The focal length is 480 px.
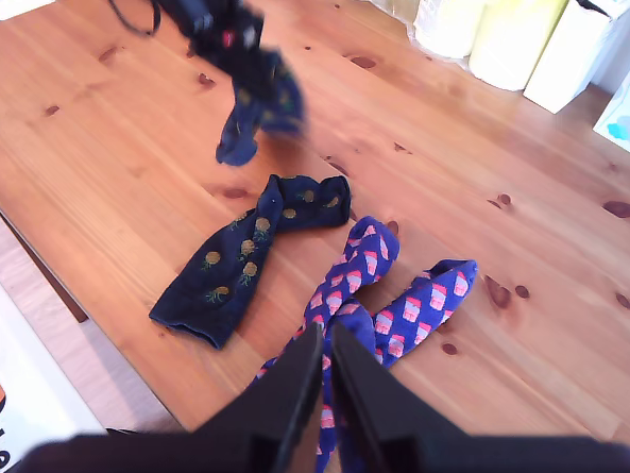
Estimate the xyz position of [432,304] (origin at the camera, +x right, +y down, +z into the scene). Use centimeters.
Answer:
(10.9, 6.3, 44.5)

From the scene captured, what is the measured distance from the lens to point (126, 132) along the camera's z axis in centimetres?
62.1

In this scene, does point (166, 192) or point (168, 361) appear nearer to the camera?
point (168, 361)

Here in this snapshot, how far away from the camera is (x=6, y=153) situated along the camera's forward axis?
1.929 feet

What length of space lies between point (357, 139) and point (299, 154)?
83 millimetres

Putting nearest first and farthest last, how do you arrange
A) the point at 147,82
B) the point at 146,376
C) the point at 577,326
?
the point at 146,376 < the point at 577,326 < the point at 147,82

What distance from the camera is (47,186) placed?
0.559 meters

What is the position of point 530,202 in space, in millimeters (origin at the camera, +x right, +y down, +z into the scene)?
(260, -41, 581)

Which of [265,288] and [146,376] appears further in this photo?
[265,288]

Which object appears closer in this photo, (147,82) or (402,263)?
(402,263)

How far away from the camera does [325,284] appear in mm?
455

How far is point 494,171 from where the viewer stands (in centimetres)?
61.0

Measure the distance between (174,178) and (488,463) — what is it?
0.564 meters

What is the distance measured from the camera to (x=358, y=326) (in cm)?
41.1

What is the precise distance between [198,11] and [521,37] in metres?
0.476

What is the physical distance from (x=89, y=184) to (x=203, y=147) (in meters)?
0.140

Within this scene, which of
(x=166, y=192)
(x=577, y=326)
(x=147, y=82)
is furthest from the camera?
(x=147, y=82)

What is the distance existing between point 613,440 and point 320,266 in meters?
0.308

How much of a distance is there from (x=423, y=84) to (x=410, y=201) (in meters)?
0.235

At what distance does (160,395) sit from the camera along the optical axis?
0.422 metres

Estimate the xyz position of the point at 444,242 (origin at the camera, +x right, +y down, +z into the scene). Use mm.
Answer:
(145, 7, 538)

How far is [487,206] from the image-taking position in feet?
1.883

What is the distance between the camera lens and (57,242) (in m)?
0.514
